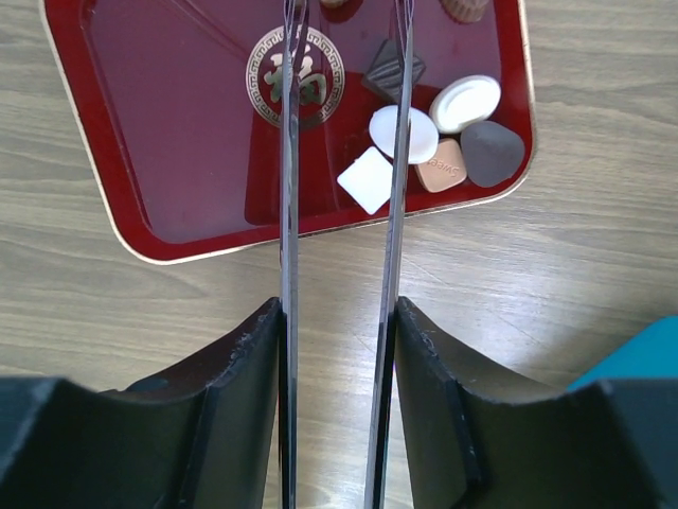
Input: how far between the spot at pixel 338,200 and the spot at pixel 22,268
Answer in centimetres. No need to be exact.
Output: approx. 22 centimeters
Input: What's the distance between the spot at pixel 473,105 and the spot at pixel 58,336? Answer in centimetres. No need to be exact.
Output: approx. 30 centimeters
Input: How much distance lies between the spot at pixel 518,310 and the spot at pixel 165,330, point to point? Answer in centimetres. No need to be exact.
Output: approx. 23 centimeters
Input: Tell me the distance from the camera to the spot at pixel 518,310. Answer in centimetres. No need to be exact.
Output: approx. 26 centimeters
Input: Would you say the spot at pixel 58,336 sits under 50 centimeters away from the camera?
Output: yes
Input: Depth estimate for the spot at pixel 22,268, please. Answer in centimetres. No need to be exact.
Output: approx. 27 centimeters
